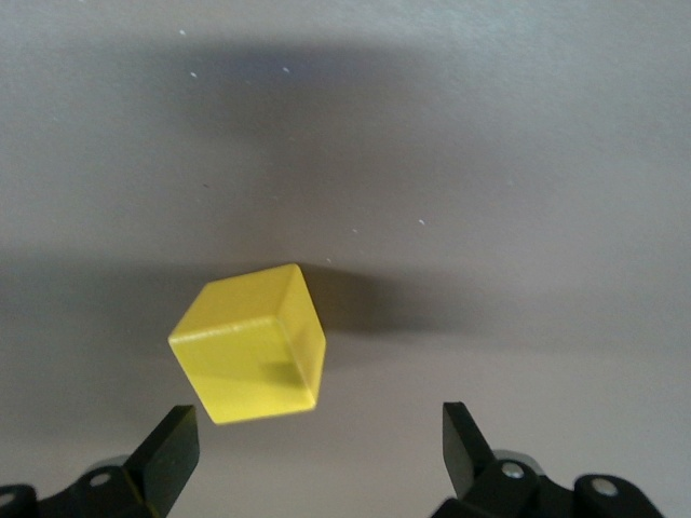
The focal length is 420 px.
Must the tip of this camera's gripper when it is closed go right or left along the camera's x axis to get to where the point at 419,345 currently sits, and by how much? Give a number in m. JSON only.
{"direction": "right", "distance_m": 0.049}

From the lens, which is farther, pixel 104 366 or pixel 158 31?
pixel 104 366

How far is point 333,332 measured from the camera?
226 millimetres

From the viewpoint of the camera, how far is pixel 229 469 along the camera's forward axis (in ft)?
0.904

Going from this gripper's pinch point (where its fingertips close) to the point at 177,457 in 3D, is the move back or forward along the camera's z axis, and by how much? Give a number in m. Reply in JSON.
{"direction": "back", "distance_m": 0.032}

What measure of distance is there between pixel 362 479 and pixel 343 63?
0.807 feet

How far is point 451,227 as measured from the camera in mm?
196

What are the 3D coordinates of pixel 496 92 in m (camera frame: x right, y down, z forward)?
(0.061, -0.069, 0.170)

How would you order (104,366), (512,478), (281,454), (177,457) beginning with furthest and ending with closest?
(281,454), (104,366), (177,457), (512,478)

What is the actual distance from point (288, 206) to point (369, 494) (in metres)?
0.203

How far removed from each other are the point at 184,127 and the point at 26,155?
7.9 centimetres

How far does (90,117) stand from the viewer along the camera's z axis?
0.184m

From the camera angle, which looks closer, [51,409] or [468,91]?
[468,91]

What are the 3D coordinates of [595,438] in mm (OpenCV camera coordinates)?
(146, 105, 245)

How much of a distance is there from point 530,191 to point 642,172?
4.7cm

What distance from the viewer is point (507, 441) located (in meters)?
0.250

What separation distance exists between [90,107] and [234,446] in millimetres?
208

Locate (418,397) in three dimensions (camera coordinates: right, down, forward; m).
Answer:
(0.040, 0.079, 0.240)

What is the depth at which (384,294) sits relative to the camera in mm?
213

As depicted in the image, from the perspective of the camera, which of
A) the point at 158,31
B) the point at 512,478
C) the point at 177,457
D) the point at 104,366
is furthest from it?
the point at 104,366

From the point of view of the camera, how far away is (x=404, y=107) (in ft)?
0.574

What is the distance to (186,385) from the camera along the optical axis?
0.811 ft

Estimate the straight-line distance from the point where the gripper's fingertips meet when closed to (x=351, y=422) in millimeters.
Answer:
96

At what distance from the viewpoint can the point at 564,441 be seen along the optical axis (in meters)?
0.247

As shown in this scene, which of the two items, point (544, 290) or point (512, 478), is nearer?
point (512, 478)

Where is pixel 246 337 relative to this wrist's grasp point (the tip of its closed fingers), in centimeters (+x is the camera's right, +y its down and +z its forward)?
(-3.1, -2.8, 0.7)

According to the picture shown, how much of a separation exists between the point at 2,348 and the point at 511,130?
0.983 feet
